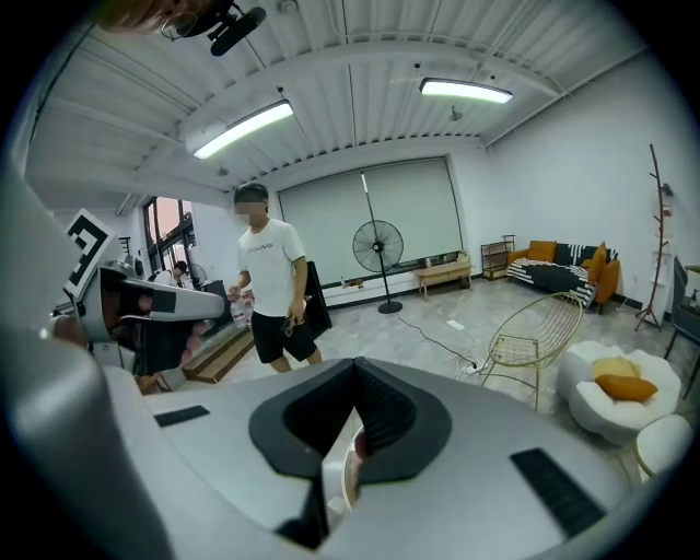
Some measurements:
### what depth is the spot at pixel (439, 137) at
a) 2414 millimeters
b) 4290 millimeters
a) 2414 millimeters

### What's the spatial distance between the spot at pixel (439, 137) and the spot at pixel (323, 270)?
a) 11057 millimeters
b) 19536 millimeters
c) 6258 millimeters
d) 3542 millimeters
d) 3542 millimeters

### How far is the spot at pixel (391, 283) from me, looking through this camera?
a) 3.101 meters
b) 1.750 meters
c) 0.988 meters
a) 3.101 meters

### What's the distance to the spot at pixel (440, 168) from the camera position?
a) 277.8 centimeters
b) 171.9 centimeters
a) 277.8 centimeters

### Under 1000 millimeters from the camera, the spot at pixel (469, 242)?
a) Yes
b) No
b) No

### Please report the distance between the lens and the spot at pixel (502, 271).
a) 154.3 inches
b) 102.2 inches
b) 102.2 inches

